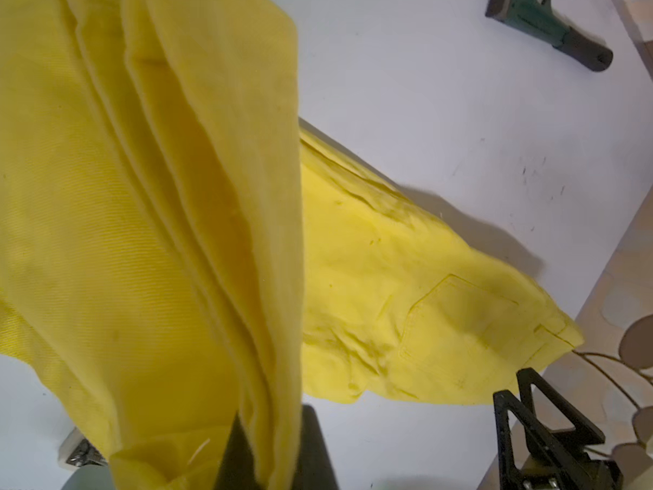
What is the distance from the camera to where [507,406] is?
372 millimetres

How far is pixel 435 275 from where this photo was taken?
0.459 m

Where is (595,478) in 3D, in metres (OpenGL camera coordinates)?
(0.213, -0.176, -0.340)

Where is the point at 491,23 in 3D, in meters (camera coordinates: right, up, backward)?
(0.168, 0.216, -0.392)

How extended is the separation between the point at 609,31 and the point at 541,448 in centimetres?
46.8

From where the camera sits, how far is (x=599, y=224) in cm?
62.8

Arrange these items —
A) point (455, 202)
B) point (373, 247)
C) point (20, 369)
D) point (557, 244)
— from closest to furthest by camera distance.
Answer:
point (20, 369) → point (373, 247) → point (455, 202) → point (557, 244)

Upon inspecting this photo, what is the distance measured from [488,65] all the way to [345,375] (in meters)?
0.354

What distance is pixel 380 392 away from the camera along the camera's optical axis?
47.5 centimetres

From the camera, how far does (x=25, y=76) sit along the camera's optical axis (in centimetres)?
18.7

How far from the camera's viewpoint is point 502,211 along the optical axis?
1.635ft

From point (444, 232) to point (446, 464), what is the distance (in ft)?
1.332

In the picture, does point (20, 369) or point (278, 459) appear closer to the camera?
point (278, 459)

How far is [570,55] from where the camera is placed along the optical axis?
449 millimetres

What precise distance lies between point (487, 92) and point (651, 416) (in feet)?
1.943

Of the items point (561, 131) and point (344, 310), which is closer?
point (344, 310)

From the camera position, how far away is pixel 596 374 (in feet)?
2.433

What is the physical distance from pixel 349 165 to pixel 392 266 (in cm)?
12.8

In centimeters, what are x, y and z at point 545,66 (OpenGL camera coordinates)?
(25.2, 19.7, -45.4)

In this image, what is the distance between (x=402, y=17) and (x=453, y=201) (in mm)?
201

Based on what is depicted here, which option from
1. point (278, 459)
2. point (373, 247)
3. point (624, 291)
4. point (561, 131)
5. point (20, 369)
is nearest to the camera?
point (278, 459)

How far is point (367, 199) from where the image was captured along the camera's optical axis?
0.366 m

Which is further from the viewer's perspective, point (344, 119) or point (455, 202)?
point (455, 202)
